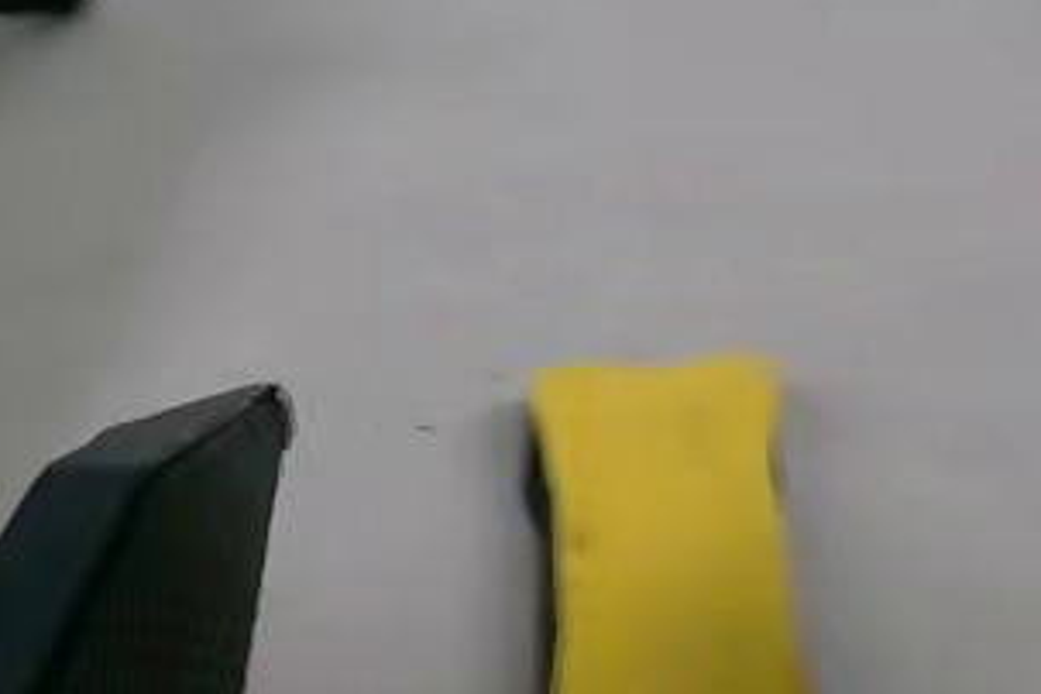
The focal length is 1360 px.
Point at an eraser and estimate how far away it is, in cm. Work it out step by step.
Pixel: (671, 596)
Endpoints: (543, 618), (790, 607)
Size in pixels = sqrt((790 - 543)**2 + (618 - 607)**2) = 247 px
Real size ~ 3.3 cm
Distance from the camera = focal length * real size / size in pixels = 1360 * 3.3 / 247 = 18.2 cm
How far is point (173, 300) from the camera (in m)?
0.236
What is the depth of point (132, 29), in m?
0.293
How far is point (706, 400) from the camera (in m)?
0.207
